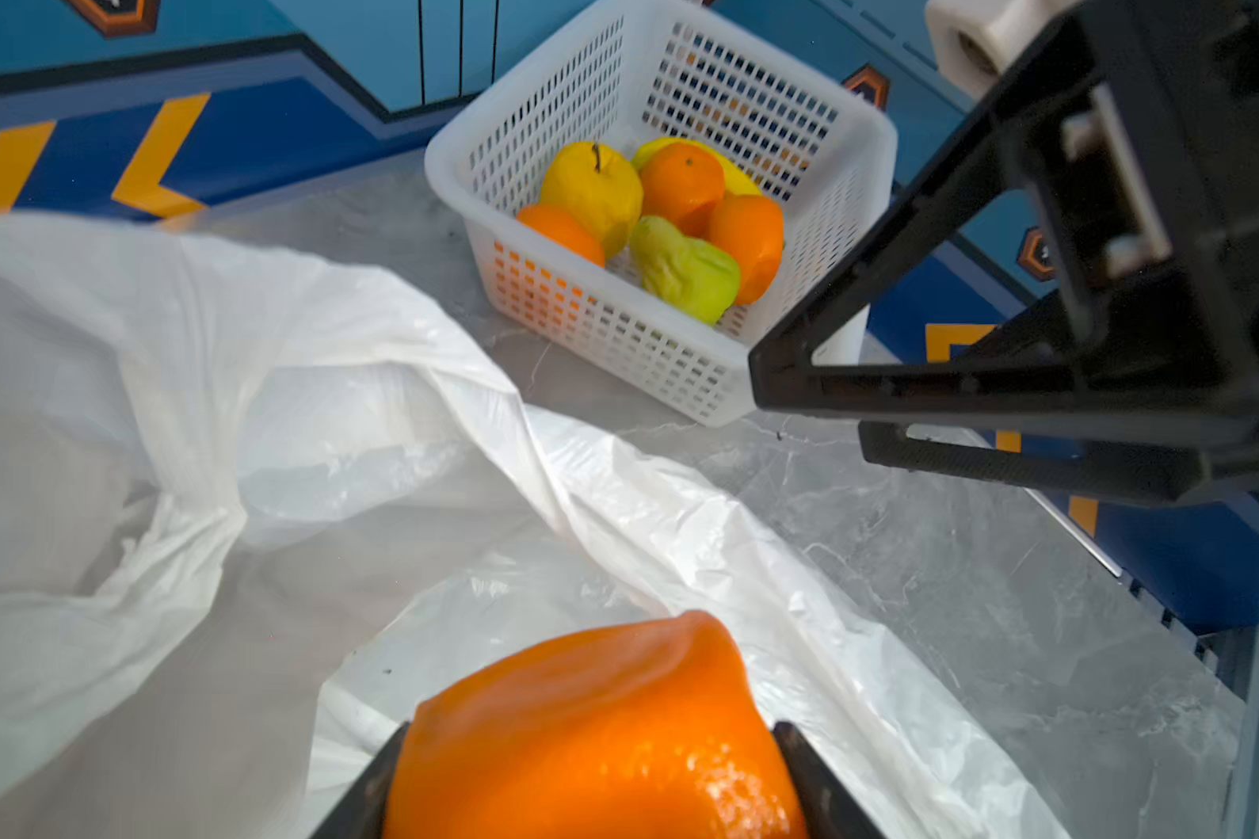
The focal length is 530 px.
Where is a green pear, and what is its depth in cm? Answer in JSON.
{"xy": [688, 269], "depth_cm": 36.1}
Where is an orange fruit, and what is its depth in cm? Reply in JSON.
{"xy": [593, 801], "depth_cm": 6.7}
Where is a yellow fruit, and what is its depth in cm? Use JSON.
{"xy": [593, 187], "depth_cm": 36.9}
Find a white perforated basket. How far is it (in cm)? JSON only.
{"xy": [646, 71], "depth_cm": 50.3}
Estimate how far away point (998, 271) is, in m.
0.456
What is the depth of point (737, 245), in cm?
39.9
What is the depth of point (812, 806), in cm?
7.1
